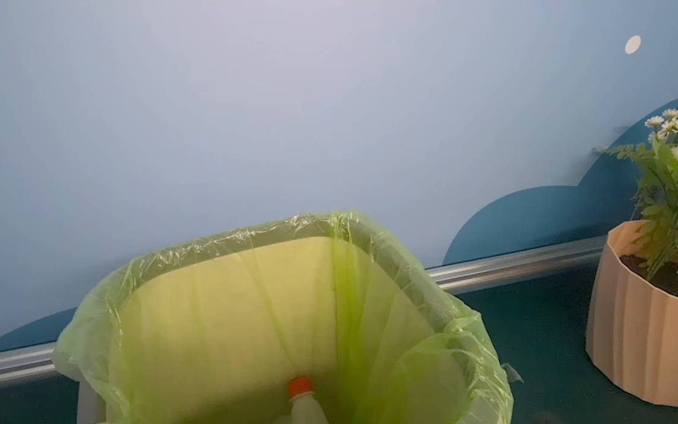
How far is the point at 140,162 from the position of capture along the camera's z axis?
0.464m

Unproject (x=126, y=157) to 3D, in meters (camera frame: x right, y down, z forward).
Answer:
(-0.252, -0.059, 0.457)

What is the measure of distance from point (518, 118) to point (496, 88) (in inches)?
2.65

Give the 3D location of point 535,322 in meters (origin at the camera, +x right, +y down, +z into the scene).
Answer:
(0.340, 0.180, 0.726)

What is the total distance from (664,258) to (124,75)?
0.734 metres

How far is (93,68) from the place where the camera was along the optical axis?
15.82 inches

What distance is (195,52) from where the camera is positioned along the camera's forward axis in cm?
42.5

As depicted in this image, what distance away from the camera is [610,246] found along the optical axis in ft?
1.925

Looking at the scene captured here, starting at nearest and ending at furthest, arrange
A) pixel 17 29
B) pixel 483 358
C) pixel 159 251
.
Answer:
pixel 483 358 < pixel 159 251 < pixel 17 29

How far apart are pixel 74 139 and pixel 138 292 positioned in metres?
0.215

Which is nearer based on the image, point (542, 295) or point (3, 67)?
point (3, 67)

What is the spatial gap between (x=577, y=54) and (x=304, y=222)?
0.469m

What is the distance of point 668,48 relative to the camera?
2.070 ft

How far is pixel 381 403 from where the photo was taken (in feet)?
1.242

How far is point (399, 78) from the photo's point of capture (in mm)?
517

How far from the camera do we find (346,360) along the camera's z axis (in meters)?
0.439

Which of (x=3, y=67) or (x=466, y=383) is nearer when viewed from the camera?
(x=466, y=383)

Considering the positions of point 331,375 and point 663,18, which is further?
point 663,18

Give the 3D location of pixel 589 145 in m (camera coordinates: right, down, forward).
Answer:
(0.406, -0.100, 0.682)

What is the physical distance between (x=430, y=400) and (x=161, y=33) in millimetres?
409

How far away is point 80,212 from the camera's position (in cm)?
47.0

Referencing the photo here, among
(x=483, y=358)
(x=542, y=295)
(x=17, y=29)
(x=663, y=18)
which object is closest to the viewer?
(x=483, y=358)

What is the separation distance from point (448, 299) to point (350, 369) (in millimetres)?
180
